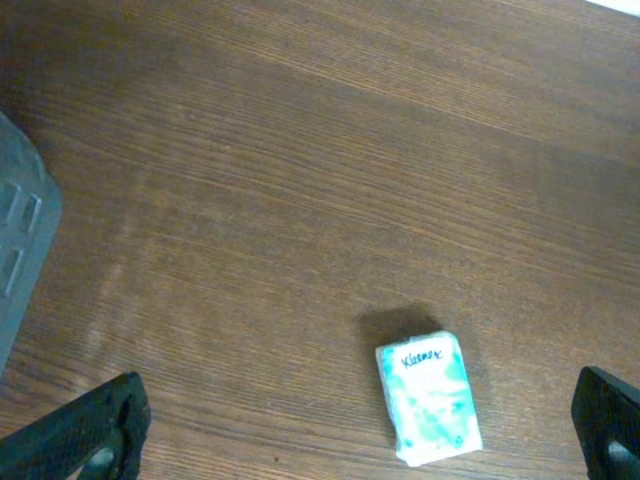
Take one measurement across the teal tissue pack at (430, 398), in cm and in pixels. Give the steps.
True span: about 5.4 cm
Edges: (388, 407), (470, 390)
Span in pixels = sqrt((470 - 388)^2 + (407 - 390)^2) = 84 px
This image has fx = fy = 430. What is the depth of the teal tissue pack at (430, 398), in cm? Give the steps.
Depth = focal length * true span / span in pixels = 430 * 5.4 / 84 = 27.6 cm
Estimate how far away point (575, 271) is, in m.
0.336
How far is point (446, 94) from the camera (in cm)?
35.3
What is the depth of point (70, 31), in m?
0.325
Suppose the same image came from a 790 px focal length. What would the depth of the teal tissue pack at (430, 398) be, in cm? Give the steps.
Depth = focal length * true span / span in pixels = 790 * 5.4 / 84 = 50.8 cm
